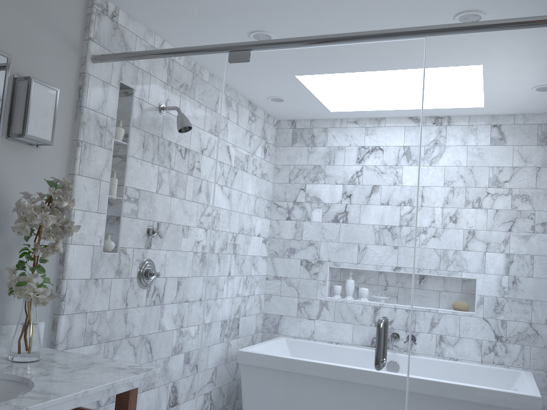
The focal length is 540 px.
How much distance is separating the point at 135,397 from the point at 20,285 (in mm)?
604

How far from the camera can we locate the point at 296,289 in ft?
20.3

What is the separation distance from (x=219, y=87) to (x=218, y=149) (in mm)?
928

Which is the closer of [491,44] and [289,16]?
[289,16]

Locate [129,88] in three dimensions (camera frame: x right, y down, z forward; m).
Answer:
(-1.71, -1.39, 6.42)

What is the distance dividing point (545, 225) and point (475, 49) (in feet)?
6.96

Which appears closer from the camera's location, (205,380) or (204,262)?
(205,380)

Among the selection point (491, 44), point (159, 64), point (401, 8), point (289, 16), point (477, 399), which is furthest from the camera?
point (159, 64)

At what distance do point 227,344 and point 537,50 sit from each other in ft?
15.3

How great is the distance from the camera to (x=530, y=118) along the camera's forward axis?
22.0ft

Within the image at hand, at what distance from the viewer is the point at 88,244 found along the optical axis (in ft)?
17.5

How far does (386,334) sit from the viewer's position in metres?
3.76

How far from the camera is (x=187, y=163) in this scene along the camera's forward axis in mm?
6185

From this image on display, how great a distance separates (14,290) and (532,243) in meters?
5.51

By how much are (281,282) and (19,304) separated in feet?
13.8

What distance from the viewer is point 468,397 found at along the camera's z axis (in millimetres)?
4663

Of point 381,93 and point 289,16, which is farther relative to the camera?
point 381,93

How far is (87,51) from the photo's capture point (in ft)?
8.40

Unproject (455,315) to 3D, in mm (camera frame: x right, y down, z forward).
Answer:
(1913, 1157, 5702)

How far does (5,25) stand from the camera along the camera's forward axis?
85.3 inches

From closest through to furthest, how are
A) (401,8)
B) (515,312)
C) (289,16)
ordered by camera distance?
(401,8)
(289,16)
(515,312)

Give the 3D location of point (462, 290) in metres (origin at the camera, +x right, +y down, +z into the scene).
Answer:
(2.06, 0.93, 5.91)

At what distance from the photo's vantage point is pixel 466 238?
6.11 meters
